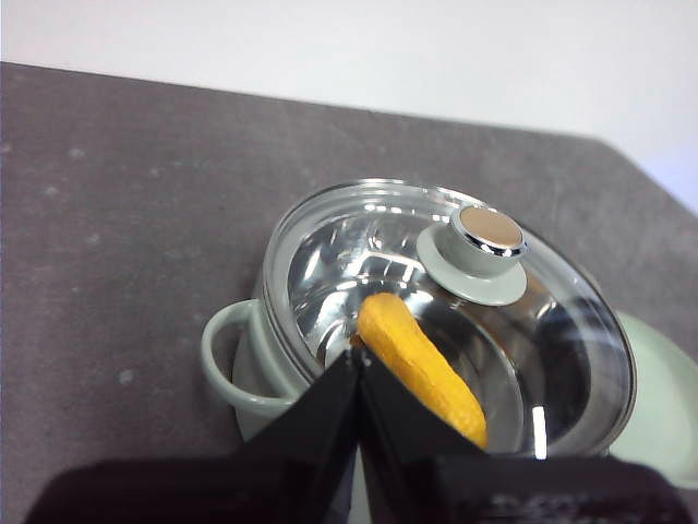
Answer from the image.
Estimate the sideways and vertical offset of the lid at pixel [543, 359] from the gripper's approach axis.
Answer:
right: 14 centimeters, then down: 12 centimeters
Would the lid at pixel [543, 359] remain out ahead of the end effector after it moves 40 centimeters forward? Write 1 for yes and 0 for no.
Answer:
0
